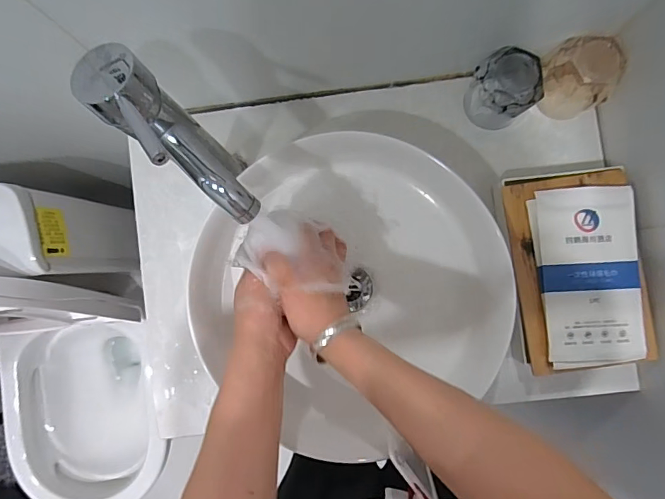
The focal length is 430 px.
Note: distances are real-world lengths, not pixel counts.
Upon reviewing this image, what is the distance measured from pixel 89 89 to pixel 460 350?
47.2 cm

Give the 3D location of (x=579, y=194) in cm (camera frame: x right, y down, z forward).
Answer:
(29.7, -6.6, 51.6)

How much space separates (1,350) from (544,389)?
105.3 centimetres

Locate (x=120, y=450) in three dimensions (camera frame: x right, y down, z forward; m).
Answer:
(-0.529, 0.501, 1.069)

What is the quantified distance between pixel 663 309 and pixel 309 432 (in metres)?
0.44

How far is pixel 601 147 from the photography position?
569 mm

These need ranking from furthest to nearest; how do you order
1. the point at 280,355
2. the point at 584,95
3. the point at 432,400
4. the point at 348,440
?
the point at 584,95 → the point at 348,440 → the point at 280,355 → the point at 432,400

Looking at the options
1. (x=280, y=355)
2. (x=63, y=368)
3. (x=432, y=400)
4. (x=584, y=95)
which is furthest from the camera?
(x=63, y=368)

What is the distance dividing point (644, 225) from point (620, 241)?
0.04 meters

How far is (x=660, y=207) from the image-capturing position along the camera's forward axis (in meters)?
0.50

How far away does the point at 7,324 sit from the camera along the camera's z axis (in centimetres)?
92.8

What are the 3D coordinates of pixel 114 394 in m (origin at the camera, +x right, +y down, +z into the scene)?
(-0.554, 0.370, 1.092)

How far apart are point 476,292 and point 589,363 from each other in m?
0.15

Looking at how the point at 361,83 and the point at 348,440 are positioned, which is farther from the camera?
the point at 361,83

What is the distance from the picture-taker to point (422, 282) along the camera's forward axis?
559 millimetres

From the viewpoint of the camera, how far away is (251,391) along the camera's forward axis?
36.4 centimetres

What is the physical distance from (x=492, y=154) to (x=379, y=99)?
17.0 cm

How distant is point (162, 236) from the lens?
599mm

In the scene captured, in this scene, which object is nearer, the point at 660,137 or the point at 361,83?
the point at 660,137

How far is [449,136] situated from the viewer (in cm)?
58.9

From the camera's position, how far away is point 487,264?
52.5 cm

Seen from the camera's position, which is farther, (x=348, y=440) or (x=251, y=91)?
(x=251, y=91)

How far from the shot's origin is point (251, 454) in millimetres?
339
